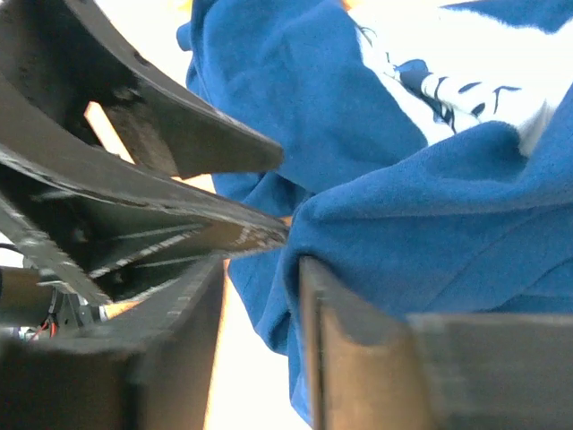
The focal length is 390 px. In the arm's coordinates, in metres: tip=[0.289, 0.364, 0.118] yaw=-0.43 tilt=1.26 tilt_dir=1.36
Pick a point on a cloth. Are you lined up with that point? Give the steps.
Cloth: at (462, 116)
Going straight down, the gripper lands at: (347, 281)
Gap right in the image ≈ 0.070 m
Gap up in the image ≈ 0.072 m
Image right, in the arm's axes = (cos(yaw), sin(yaw)) = (cos(-0.43), sin(-0.43)) = (0.909, -0.417)
Image up, in the arm's axes = (-sin(yaw), cos(yaw)) = (0.417, 0.909)
Move = gap right × image right + gap up × image up = 0.070 × (0.909, -0.417) + 0.072 × (0.417, 0.909) = (0.094, 0.036) m
Goal = tip + move = (0.289, 0.364) + (0.094, 0.036) = (0.383, 0.400) m
Distance to move = √(0.094² + 0.036²) = 0.101 m
Lined up (within 0.02 m)? 0.101 ≥ 0.02, so no
